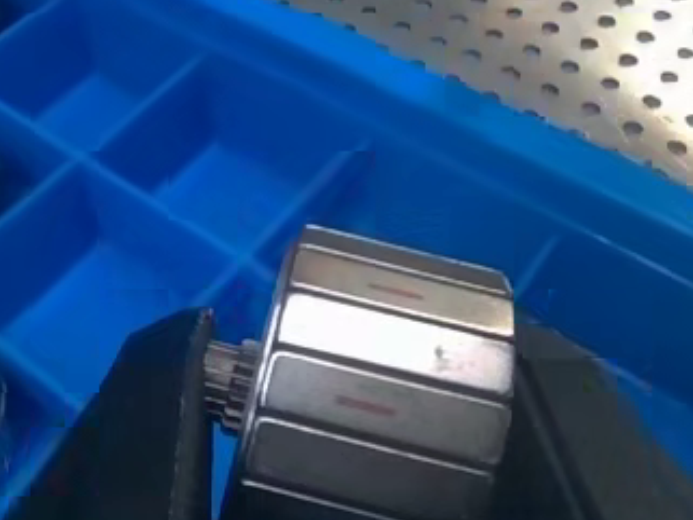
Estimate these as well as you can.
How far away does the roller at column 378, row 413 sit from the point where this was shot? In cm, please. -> 7.6 centimetres
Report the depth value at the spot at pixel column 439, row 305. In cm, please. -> 8.3 centimetres
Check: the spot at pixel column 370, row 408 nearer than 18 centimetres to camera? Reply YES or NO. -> YES
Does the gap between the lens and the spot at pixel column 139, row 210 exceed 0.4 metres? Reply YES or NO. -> NO
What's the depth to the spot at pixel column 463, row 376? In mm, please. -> 78 millimetres
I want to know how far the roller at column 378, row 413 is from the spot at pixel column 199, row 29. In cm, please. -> 18.2 centimetres
